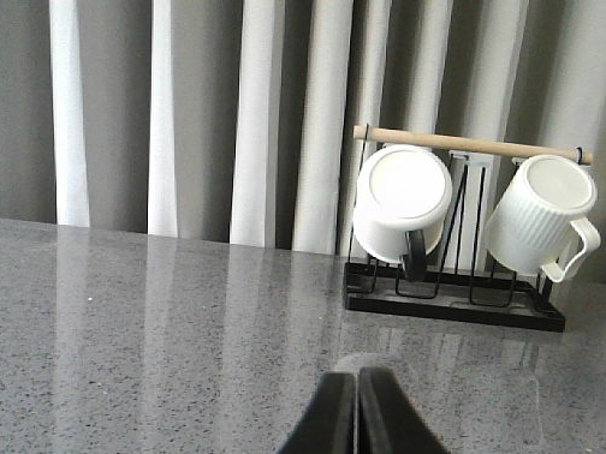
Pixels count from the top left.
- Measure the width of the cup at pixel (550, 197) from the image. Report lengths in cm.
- 9.9 cm
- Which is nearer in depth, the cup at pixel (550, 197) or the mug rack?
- the cup
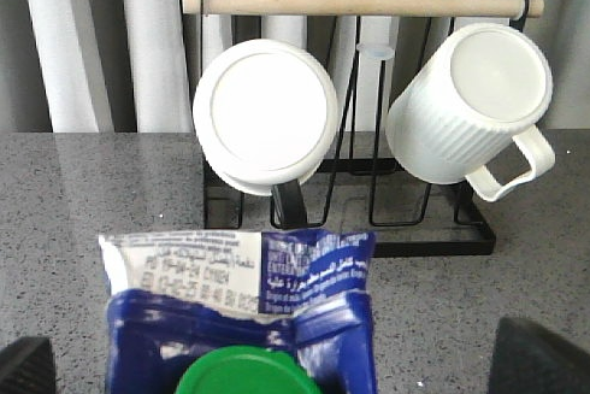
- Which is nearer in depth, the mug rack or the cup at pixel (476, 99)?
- the cup
